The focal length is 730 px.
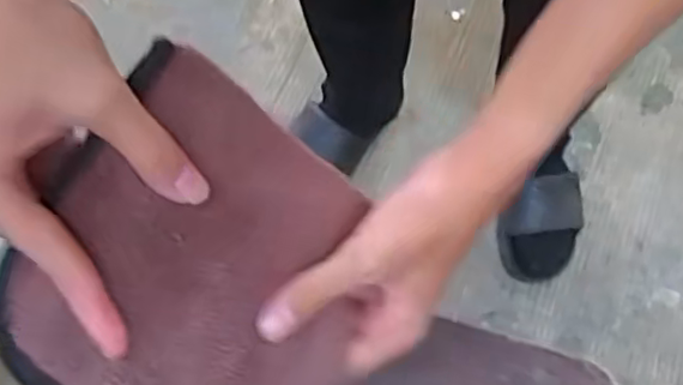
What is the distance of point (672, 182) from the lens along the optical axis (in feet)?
3.42

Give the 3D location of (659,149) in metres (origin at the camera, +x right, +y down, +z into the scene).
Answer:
(0.479, -0.065, 1.068)

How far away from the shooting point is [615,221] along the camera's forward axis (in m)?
1.02

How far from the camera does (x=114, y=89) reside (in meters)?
0.29

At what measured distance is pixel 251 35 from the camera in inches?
46.28

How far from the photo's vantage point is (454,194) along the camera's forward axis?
329mm

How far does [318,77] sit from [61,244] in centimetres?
81.2

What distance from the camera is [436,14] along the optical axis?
3.779 ft

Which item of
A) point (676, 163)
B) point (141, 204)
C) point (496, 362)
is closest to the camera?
point (141, 204)

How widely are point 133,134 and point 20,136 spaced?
0.04 meters

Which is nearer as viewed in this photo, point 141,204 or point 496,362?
point 141,204

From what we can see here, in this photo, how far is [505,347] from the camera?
18.00 inches

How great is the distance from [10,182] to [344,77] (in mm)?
633

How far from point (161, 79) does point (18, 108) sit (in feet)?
0.19

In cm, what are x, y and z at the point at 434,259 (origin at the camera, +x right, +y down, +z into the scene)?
(4.4, 3.1, 33.7)

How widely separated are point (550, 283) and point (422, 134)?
304 mm

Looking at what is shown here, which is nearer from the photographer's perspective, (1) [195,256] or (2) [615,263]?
(1) [195,256]

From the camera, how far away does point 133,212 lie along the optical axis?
1.031 feet

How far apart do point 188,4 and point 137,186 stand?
36.85 inches

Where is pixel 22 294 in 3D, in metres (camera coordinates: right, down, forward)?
(-0.122, 0.039, 0.288)

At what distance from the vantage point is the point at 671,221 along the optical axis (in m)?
1.02

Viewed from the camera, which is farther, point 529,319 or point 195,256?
point 529,319

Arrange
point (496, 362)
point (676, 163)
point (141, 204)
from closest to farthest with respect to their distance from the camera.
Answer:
1. point (141, 204)
2. point (496, 362)
3. point (676, 163)
